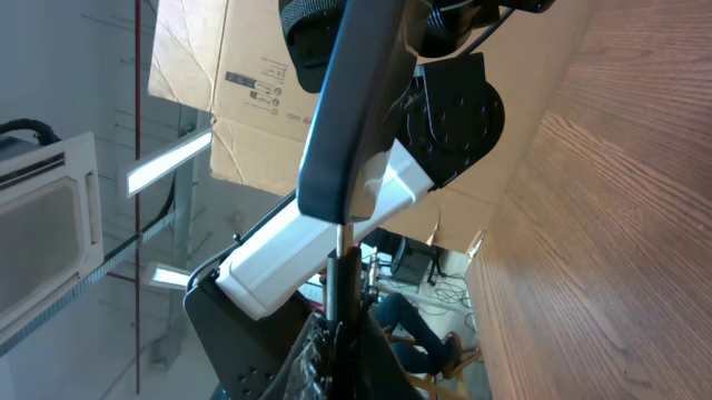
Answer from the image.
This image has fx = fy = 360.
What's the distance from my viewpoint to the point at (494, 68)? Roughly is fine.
70 cm
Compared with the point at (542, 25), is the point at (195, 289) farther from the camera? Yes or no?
No
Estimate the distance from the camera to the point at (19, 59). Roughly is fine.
235 cm
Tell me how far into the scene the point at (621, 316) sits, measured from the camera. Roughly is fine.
38 cm
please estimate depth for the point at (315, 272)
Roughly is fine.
28 cm
